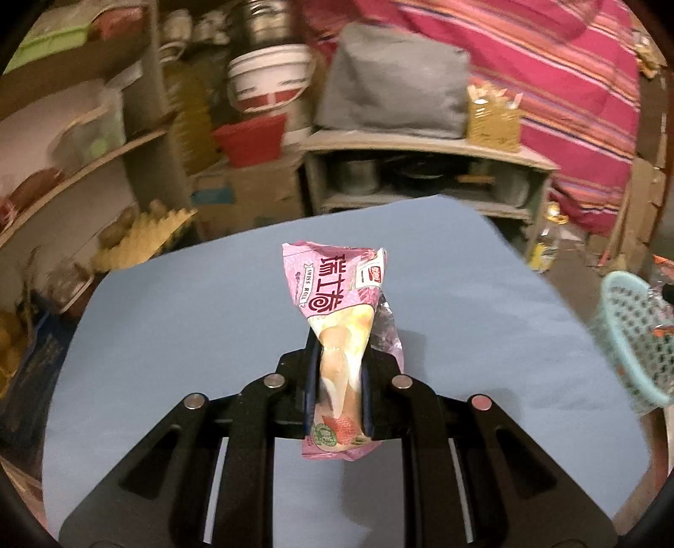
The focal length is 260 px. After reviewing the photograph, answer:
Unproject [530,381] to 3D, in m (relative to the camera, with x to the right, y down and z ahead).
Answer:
(0.181, 0.106, 0.177)

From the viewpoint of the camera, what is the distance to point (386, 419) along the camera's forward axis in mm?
63

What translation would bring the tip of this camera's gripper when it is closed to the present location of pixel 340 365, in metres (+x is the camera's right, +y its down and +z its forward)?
(0.001, -0.002, -0.047)

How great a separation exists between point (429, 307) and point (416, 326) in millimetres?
29

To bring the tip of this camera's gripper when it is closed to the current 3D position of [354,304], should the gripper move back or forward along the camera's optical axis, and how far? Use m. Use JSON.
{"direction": "back", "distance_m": 0.033}

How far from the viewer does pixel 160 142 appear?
0.55 m

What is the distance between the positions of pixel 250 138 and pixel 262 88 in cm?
25.3

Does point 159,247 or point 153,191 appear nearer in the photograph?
point 159,247

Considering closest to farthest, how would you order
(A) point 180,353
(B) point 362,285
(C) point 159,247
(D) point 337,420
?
1. (D) point 337,420
2. (B) point 362,285
3. (A) point 180,353
4. (C) point 159,247

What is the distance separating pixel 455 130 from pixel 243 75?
0.72 meters

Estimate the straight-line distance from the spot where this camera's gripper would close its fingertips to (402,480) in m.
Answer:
0.13

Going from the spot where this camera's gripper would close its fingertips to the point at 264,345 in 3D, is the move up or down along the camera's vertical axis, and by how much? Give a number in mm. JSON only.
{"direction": "down", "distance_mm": 43}

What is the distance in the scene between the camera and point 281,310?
11.09 inches

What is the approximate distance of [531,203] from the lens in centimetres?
65.8

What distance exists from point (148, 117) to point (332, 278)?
0.78 meters

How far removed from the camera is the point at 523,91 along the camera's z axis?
647mm

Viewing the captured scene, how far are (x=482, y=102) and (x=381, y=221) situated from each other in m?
0.52

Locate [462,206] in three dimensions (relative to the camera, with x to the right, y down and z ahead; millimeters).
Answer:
(239, -118, 445)

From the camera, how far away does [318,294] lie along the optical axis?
0.10 m

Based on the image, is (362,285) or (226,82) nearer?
(362,285)

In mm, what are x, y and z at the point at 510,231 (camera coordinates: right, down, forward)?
(659, -139, 823)

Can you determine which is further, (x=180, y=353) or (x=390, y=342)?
(x=180, y=353)

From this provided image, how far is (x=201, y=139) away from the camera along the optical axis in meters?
0.72

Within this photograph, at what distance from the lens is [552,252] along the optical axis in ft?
2.78

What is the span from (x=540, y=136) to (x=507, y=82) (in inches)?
10.71

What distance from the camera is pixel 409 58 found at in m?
0.53

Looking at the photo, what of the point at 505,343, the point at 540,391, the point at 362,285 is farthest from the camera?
the point at 505,343
